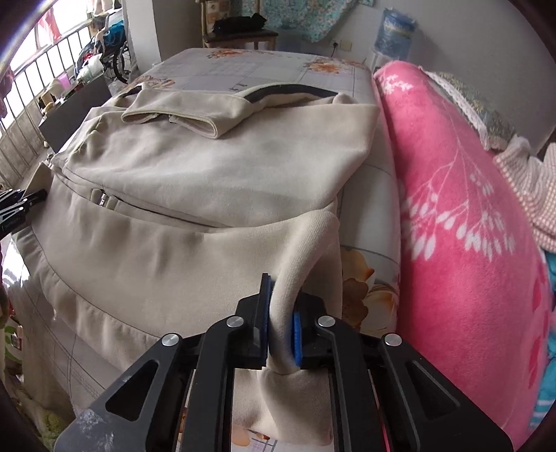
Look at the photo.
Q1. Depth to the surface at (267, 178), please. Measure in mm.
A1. 159 millimetres

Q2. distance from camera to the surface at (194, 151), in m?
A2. 0.193 metres

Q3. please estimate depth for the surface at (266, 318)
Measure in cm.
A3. 8.1 centimetres

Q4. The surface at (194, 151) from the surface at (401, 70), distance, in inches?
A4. 21.0 inches

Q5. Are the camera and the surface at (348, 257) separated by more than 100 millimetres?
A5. Yes

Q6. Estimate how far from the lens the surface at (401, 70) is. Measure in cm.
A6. 36.5 centimetres

